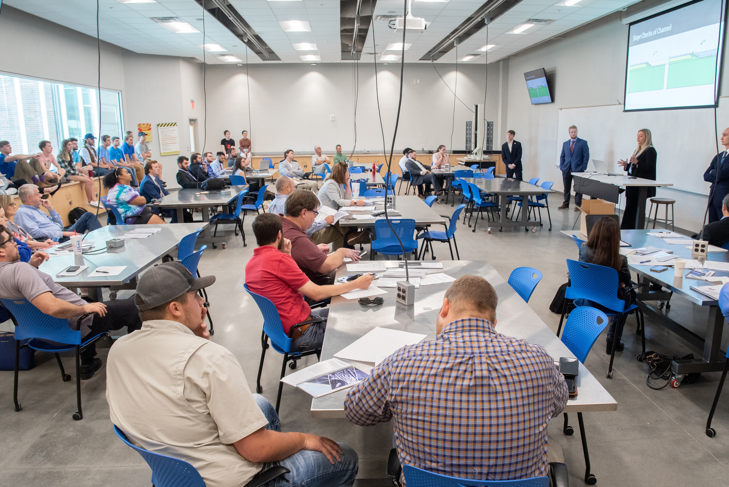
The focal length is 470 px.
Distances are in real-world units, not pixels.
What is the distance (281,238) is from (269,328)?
555 mm

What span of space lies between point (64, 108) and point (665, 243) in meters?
11.7

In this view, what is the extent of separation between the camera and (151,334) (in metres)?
1.53

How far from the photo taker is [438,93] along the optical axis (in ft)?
54.6

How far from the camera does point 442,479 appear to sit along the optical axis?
1.35 meters

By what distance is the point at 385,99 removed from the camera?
16.6 metres

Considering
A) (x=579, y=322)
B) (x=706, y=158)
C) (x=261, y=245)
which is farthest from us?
(x=706, y=158)

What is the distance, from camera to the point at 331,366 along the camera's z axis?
2.04 metres

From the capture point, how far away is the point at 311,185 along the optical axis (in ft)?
29.9

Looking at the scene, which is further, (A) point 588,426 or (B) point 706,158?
(B) point 706,158

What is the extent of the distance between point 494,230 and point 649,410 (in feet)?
18.2

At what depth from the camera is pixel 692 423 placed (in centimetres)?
277

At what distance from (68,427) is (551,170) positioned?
41.5 ft

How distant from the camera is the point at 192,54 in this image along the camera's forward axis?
1328 centimetres

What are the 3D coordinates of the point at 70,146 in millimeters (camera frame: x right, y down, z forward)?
(-5839, -1922, 9336)

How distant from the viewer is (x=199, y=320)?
172 centimetres

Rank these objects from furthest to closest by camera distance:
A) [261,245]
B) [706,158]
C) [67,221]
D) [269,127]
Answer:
1. [269,127]
2. [67,221]
3. [706,158]
4. [261,245]

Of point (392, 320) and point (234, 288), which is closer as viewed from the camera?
point (392, 320)

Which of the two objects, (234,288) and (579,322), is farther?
(234,288)

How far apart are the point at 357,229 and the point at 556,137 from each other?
29.5 feet

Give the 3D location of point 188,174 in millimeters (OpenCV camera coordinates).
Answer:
(-3257, -1275, 8672)

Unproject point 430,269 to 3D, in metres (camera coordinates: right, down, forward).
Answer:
(0.48, 0.18, 3.39)

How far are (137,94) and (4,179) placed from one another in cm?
690
